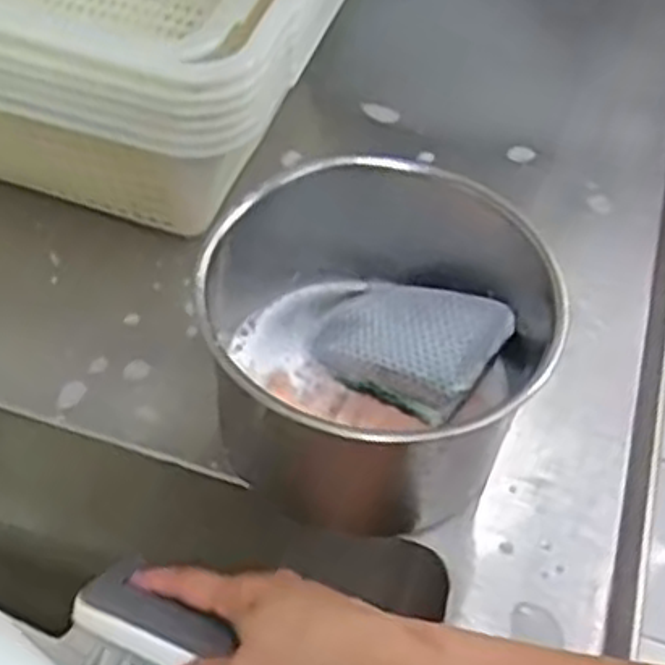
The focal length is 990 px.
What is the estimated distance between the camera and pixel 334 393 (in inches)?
21.62

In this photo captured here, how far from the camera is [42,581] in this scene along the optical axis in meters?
0.765

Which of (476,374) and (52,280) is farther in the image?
(52,280)

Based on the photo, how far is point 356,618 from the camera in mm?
461

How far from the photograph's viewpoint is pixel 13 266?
627mm

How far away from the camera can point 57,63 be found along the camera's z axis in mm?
520

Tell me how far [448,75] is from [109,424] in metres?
0.701

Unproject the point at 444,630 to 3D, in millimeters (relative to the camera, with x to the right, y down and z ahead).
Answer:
(49, 134, 453)

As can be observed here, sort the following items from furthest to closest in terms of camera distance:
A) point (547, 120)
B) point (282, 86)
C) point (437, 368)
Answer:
point (547, 120) > point (282, 86) > point (437, 368)

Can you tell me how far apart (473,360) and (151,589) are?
208mm

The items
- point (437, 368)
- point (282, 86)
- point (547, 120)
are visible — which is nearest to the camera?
point (437, 368)

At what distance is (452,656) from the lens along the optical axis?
440mm

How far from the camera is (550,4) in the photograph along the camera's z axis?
38.70 inches

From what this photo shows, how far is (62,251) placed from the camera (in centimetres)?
63.4

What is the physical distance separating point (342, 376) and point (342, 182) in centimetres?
10.9

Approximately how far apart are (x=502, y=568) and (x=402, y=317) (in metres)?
0.141

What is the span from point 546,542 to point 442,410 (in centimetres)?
9.0

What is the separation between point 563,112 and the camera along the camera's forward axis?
3.636 ft

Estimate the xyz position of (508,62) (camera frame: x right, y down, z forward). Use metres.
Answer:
(0.186, -0.288, 1.063)

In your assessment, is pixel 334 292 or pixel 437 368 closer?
pixel 437 368

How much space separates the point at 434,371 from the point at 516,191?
271mm

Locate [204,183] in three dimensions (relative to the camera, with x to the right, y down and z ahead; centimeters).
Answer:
(-8.1, -9.4, 61.5)

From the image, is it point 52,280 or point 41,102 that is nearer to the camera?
point 41,102
